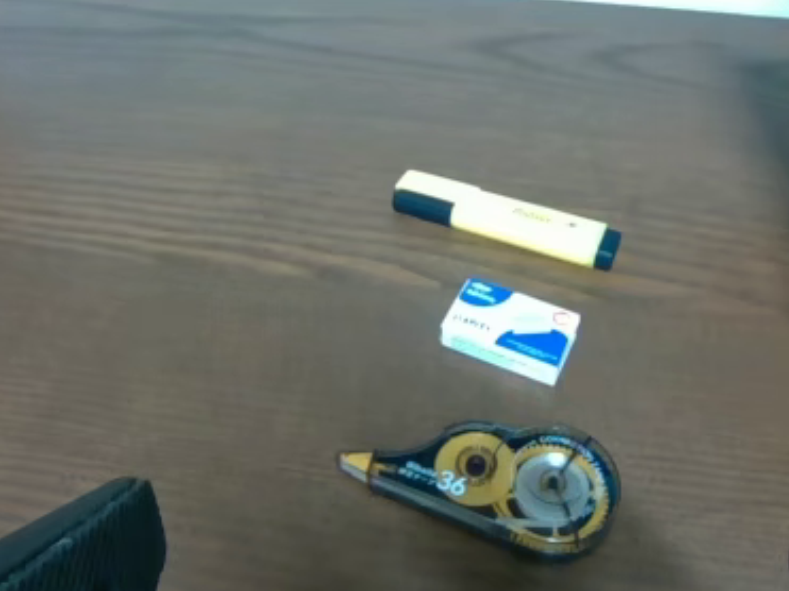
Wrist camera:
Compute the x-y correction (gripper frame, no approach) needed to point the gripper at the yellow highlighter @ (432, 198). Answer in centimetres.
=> left by 2.0 centimetres and down by 4.7 centimetres
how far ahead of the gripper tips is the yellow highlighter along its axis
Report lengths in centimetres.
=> 26.1 centimetres
